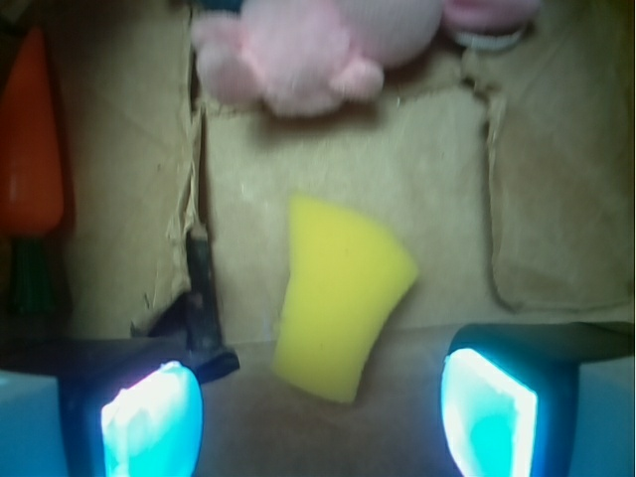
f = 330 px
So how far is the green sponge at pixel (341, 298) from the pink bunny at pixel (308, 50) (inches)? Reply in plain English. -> The estimated distance from the pink bunny at pixel (308, 50) to the green sponge at pixel (341, 298) is 2.9 inches.
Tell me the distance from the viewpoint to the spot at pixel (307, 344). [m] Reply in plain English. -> Seen from the camera, the spot at pixel (307, 344) lies at a depth of 0.100 metres.
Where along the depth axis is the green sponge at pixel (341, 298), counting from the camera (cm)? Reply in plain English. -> Along the camera's viewing axis, the green sponge at pixel (341, 298) is 9.7 centimetres out.
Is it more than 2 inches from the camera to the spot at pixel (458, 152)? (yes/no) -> Yes
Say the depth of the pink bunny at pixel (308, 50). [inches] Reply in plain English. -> Looking through the camera, the pink bunny at pixel (308, 50) is about 3.6 inches away.
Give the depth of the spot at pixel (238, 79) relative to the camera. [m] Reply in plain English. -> Seen from the camera, the spot at pixel (238, 79) lies at a depth of 0.092 metres.
